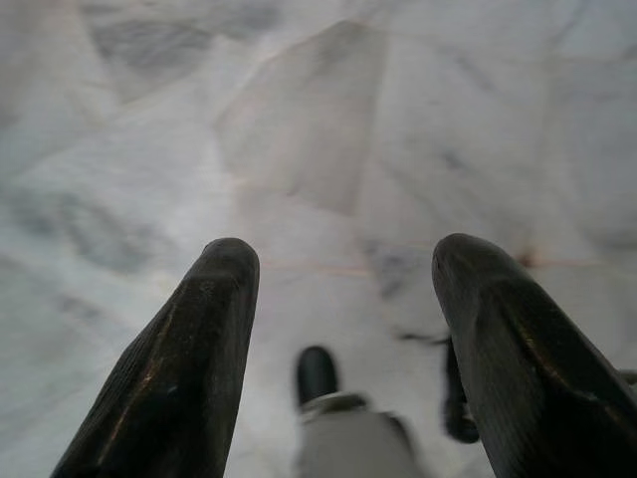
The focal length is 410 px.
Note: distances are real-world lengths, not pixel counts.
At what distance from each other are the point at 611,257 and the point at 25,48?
123.6 centimetres

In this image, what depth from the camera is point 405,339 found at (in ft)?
2.178

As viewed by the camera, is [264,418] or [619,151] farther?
[619,151]

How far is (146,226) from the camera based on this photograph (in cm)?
64.4

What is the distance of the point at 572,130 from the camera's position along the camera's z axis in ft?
2.695

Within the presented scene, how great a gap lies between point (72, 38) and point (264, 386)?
753 millimetres

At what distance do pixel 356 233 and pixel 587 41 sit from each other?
664 millimetres

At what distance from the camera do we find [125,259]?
635 mm

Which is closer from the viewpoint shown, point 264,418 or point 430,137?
point 264,418

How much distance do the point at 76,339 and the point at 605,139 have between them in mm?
1048

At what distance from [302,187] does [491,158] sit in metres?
0.388

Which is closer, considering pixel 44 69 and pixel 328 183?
pixel 328 183

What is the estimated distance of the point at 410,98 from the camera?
2.550 feet

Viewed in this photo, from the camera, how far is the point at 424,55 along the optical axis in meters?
0.798

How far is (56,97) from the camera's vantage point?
75.4 cm

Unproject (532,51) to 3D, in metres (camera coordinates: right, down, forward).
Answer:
(0.431, -0.389, 0.828)

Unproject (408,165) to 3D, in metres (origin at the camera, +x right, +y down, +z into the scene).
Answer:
(0.155, -0.135, 0.739)

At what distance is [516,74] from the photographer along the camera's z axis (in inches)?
32.21

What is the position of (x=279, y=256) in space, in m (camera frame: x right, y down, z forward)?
(-0.072, 0.027, 0.654)

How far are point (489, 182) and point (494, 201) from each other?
0.125 ft

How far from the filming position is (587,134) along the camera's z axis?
825 mm
